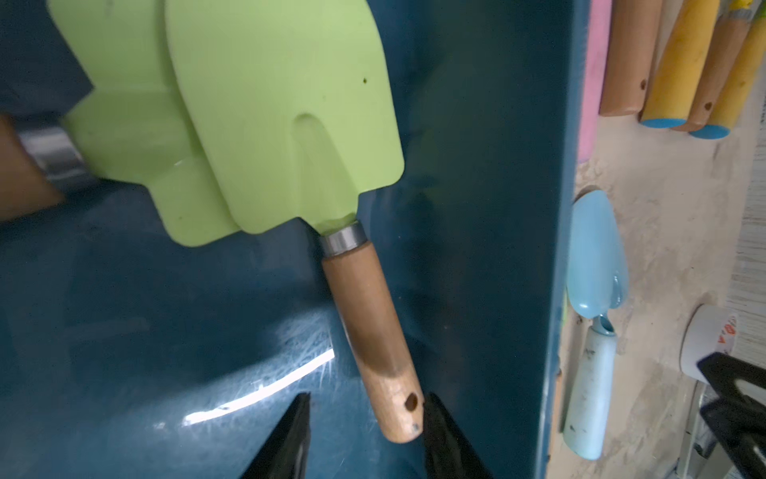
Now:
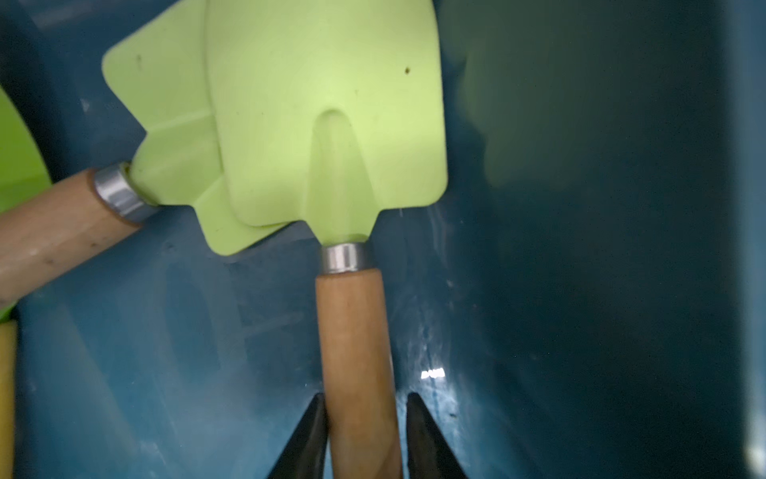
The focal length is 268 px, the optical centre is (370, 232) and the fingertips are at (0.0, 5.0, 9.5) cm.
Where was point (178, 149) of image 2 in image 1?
[136, 120]
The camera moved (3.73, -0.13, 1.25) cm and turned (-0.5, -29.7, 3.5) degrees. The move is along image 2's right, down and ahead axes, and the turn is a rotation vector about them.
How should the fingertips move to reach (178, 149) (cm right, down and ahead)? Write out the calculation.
Same point in image 1: (136, 120)
Lens distortion: small
Corrected for the turn = (136, 120) rotated by (0.5, 29.7, -3.5) degrees = (311, 151)
Shift in x = 311 - 178 = 133 px
Pixels from centre = 311 - 370 = -59 px
Depth = (focal length × move right - pixels from centre × move ahead) / shift = (268 × 3.73 - (-59) × 1.25) / 133 = (999.64 - (-73.75)) / 133 = 1073.39 / 133 = 8.1 cm
Right of the camera ≈ -5.8 cm
Down from the camera ≈ -2.3 cm
From the fingertips = (right, down, depth) - fingertips = (-5.8, -2.3, 8.1) - (0.0, 5.0, 9.5) = (-5.8, -7.3, -1.4) cm
Would closing now pinch that exact spot? no
